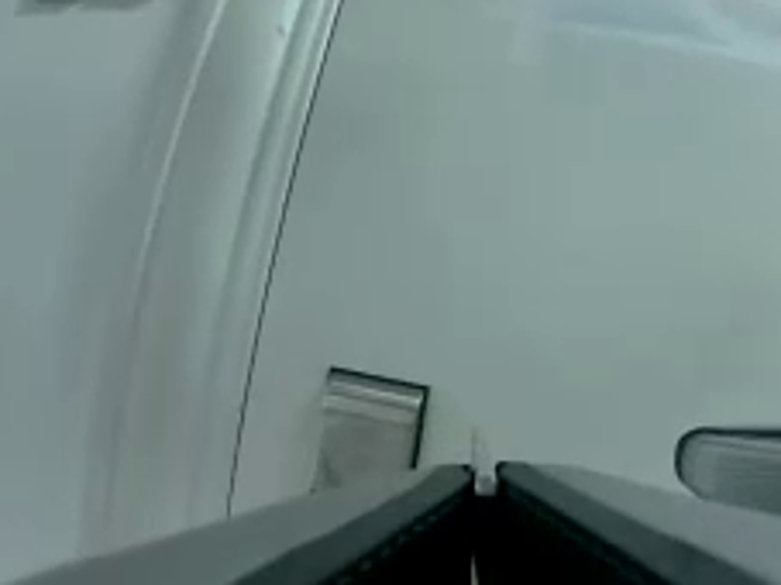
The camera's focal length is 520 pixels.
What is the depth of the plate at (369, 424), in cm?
34.8
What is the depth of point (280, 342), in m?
0.352
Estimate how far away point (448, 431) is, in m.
0.330
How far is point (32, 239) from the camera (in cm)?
38.0
